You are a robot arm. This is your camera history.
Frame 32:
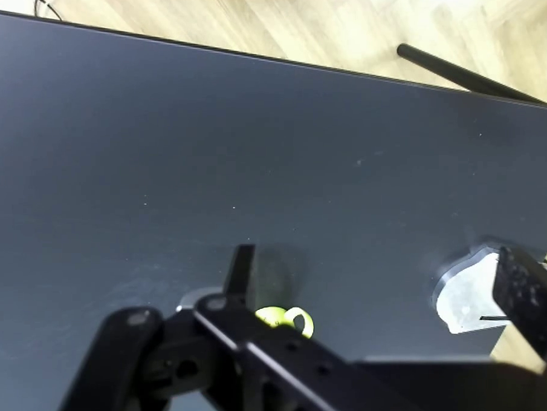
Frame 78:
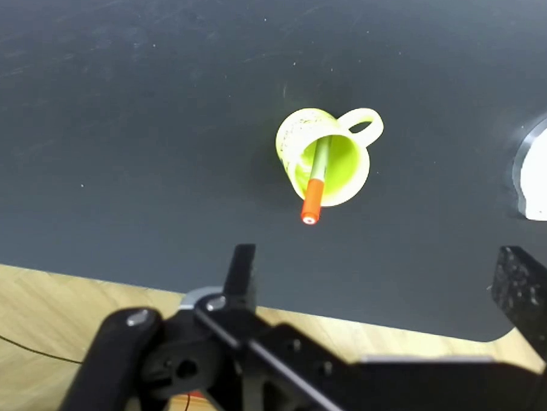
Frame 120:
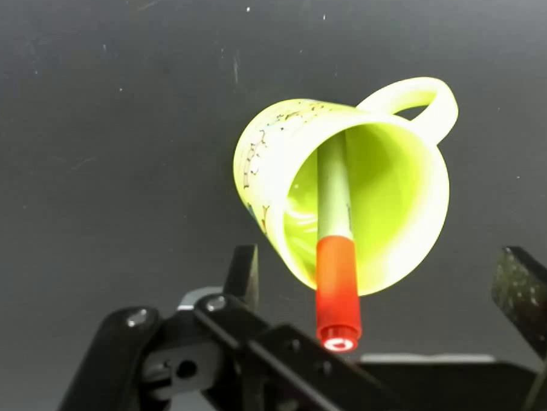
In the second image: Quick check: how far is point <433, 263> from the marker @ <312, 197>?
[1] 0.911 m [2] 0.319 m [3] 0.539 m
2

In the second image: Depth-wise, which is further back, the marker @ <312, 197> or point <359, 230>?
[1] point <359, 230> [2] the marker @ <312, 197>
1

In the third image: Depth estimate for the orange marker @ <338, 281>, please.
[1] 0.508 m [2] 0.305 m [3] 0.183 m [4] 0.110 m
3

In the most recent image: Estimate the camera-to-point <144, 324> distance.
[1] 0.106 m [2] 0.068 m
1

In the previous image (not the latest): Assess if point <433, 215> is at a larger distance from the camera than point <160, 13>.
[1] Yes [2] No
1

